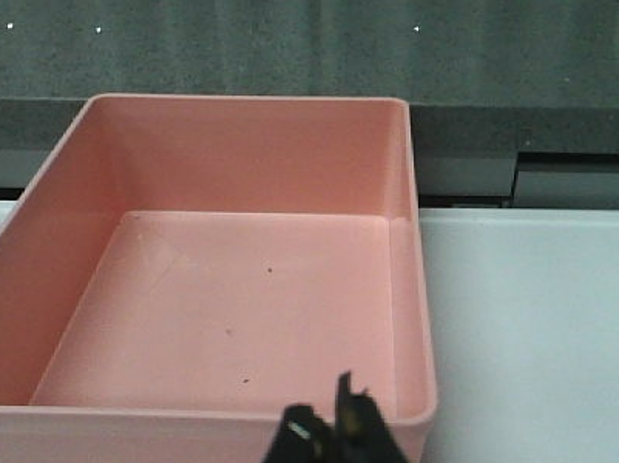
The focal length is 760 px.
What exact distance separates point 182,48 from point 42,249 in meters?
0.281

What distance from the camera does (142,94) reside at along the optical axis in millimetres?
573

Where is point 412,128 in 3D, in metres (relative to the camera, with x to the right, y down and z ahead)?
(0.082, -0.081, 0.601)

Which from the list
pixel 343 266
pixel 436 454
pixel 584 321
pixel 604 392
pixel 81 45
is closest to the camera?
pixel 436 454

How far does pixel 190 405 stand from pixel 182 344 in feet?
0.176

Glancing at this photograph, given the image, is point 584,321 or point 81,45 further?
point 81,45

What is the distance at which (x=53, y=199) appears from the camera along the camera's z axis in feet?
1.622

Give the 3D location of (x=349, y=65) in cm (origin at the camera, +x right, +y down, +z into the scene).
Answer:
(3.4, -14.1, 65.3)

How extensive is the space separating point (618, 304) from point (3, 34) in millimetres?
581

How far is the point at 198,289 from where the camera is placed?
542 millimetres

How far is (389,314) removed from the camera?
0.520 metres

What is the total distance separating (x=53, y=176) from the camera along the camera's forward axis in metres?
0.496

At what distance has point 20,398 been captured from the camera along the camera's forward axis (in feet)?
1.456

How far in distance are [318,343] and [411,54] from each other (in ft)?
0.982

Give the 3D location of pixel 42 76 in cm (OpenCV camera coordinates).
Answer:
(-22.0, -12.8, 63.7)

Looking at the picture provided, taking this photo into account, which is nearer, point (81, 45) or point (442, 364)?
point (442, 364)

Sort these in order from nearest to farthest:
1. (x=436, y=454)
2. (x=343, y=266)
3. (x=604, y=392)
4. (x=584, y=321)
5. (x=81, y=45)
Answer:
(x=436, y=454) < (x=604, y=392) < (x=584, y=321) < (x=343, y=266) < (x=81, y=45)

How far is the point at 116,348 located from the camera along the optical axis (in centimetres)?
49.2

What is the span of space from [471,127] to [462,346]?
0.615 feet

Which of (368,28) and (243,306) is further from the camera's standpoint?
(368,28)

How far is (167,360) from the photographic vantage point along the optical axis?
483mm

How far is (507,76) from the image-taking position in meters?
0.630

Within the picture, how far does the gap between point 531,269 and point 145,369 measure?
0.288 meters
